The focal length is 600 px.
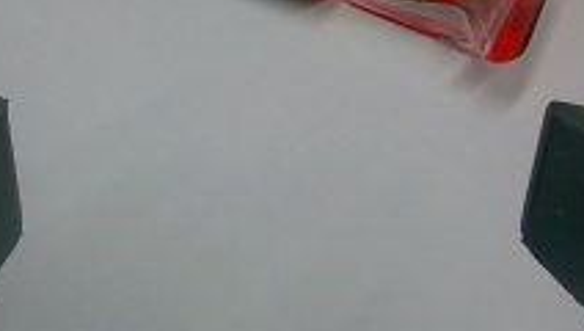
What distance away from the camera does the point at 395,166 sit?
21.9 centimetres

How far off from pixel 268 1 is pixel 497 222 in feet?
0.457

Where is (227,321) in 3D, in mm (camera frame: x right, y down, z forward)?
(-19, 44, 168)

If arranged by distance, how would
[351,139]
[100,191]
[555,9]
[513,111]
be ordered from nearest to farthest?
[100,191]
[351,139]
[513,111]
[555,9]

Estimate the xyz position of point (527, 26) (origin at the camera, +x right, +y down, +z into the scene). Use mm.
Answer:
(98, -58, 259)

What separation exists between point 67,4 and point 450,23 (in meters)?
0.165

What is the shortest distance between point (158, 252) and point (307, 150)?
0.221 feet

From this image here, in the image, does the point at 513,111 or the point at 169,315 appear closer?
the point at 169,315

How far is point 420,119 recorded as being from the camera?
0.237 metres

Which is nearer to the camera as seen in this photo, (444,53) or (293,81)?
(293,81)

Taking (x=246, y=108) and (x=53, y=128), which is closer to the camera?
(x=53, y=128)

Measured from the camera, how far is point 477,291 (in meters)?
0.190

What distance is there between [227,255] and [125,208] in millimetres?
36

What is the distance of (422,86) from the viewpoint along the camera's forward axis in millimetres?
251

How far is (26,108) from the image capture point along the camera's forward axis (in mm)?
207

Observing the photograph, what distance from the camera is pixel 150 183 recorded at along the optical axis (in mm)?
195

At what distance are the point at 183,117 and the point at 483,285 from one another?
0.380 ft

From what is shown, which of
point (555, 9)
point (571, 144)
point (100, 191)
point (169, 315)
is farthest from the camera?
point (555, 9)

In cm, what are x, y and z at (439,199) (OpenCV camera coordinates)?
(5.0, 1.2, 21.2)

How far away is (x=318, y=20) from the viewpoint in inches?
10.62

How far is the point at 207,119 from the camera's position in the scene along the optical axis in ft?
0.717

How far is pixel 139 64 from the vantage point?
23.2 centimetres

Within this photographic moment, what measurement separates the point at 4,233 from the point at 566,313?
16.7cm
